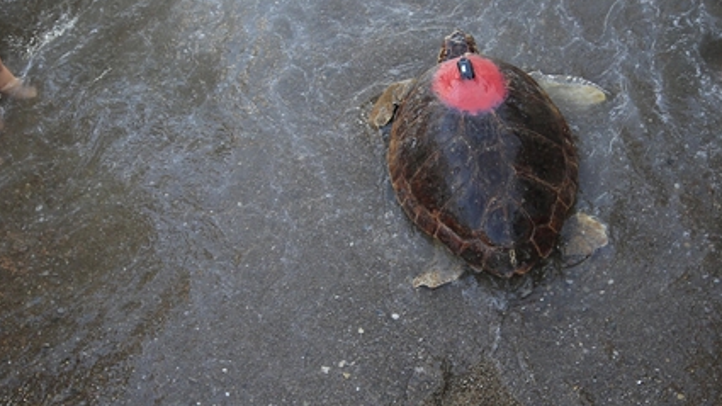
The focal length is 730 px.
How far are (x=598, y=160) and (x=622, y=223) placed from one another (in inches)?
14.3

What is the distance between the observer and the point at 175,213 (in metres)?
3.28

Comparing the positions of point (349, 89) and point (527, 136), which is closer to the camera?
point (527, 136)

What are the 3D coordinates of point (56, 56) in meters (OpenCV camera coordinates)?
(-1.58, -0.77, 3.91)

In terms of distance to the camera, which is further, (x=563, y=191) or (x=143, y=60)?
(x=143, y=60)

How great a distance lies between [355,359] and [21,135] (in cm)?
203

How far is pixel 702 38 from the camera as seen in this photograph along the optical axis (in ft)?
11.7

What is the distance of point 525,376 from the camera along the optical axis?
2681 millimetres

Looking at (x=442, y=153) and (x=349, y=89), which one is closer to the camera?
(x=442, y=153)

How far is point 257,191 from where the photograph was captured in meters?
3.32

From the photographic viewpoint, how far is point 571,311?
283 centimetres

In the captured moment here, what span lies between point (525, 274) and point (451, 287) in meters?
0.31

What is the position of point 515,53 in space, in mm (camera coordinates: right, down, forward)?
(809, -779, 3764)

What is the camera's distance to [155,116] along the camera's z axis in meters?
3.62

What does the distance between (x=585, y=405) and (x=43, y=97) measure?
9.61 feet

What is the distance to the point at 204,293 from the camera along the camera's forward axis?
302 cm

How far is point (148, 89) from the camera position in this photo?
3730 millimetres

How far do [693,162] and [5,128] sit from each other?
3.23 metres

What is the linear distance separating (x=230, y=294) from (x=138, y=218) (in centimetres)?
60

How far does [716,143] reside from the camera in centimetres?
318

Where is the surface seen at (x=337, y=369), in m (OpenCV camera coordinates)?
(-0.08, 0.62, 2.77)
